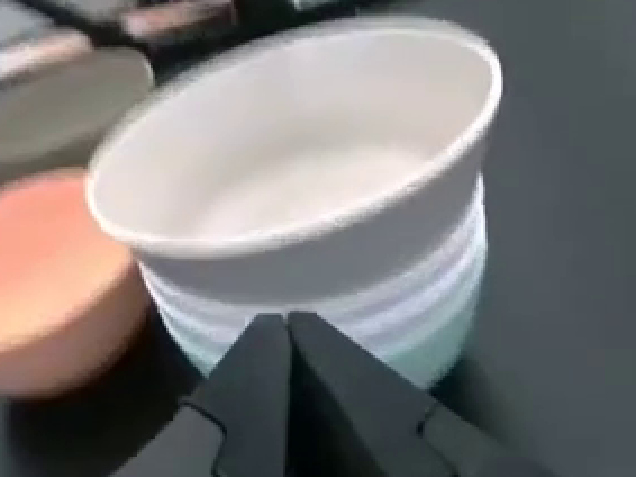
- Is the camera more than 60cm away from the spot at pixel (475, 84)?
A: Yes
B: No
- B
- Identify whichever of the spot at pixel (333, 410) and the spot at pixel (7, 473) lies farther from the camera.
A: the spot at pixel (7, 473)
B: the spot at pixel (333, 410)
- A
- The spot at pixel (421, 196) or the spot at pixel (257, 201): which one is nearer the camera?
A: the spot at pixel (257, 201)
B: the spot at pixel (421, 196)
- B
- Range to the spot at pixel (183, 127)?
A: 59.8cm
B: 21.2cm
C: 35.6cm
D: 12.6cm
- C
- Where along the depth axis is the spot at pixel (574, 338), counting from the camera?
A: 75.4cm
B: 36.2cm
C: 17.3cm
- B
